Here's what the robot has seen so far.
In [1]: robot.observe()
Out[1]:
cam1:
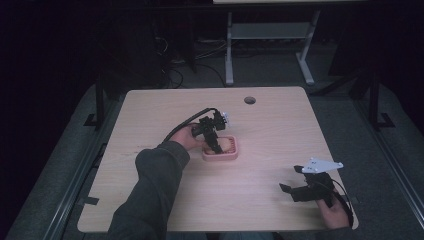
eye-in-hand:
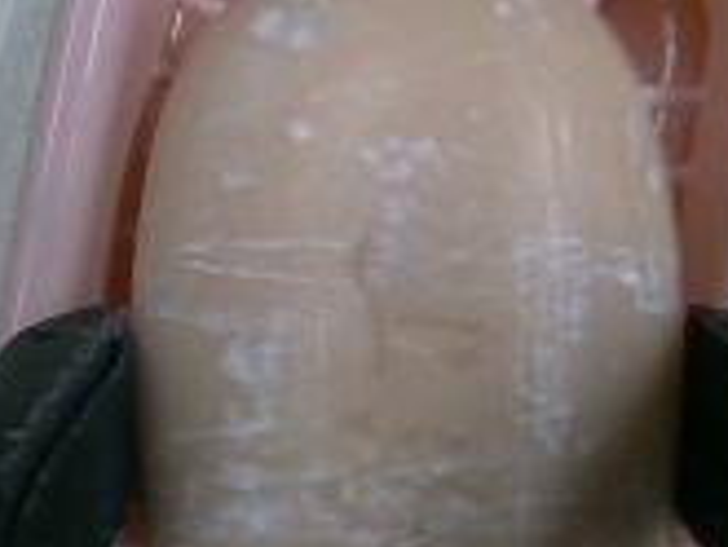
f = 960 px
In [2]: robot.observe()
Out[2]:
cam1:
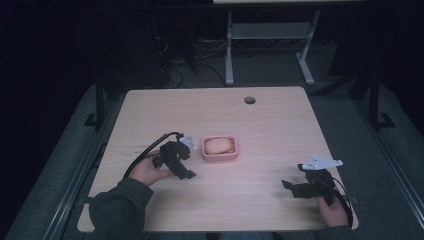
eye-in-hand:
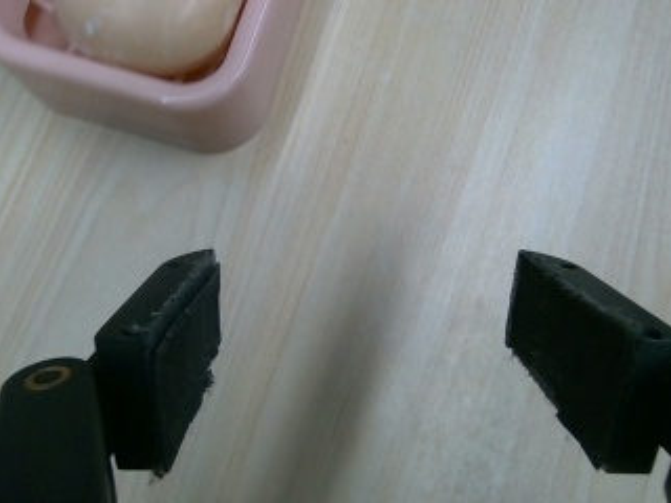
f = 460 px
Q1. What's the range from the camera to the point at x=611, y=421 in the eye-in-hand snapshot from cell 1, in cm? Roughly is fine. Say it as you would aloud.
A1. eight centimetres

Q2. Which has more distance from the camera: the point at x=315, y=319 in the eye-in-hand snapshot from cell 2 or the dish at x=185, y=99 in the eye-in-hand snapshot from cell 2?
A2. the point at x=315, y=319 in the eye-in-hand snapshot from cell 2

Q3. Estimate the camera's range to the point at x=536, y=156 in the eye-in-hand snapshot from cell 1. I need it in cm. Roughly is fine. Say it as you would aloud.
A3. eight centimetres

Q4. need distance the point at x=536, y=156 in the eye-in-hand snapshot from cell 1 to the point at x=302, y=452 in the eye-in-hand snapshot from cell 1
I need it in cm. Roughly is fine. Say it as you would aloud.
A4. three centimetres

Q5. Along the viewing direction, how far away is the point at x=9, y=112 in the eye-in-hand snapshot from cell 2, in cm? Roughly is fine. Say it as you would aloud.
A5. fifteen centimetres

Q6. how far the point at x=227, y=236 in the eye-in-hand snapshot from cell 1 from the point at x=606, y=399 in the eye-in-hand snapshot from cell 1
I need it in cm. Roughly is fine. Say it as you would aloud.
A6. four centimetres

